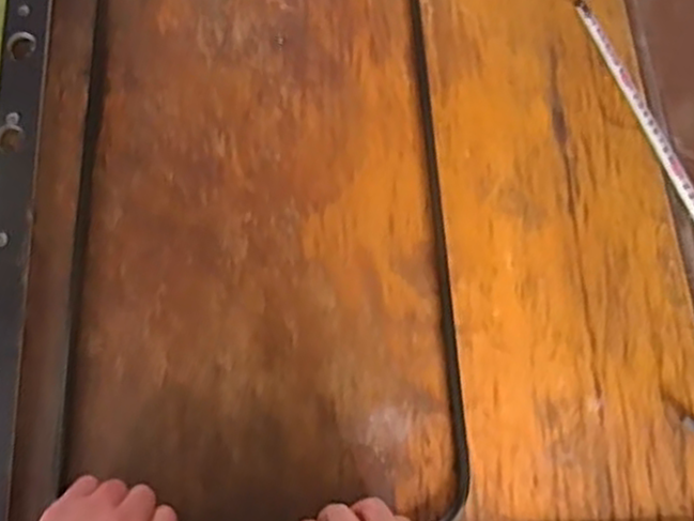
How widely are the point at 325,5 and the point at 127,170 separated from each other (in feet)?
0.876

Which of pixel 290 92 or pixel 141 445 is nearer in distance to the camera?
pixel 141 445

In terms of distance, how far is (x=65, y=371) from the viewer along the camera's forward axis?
659mm

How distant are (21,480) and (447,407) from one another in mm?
356

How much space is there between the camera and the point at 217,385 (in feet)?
2.210

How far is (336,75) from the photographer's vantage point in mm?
765

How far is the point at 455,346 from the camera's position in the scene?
0.707 meters

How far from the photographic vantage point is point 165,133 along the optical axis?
0.727m

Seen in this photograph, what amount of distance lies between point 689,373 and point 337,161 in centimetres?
35.9

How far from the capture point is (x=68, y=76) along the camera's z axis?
72.7cm

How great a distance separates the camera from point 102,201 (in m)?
0.700

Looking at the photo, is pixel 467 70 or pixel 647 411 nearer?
pixel 647 411

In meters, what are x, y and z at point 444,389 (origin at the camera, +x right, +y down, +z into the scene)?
(0.081, 0.108, 0.697)

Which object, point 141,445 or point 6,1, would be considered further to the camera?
point 6,1

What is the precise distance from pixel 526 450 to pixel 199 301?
0.304 m

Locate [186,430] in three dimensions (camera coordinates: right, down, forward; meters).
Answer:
(-0.135, 0.140, 0.661)

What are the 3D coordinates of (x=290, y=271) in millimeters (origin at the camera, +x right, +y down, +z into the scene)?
(-52, 8, 709)

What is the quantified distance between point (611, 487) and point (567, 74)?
1.272 feet

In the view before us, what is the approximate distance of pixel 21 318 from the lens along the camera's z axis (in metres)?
0.660

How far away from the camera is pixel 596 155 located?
0.776 meters

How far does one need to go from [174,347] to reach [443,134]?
1.057ft
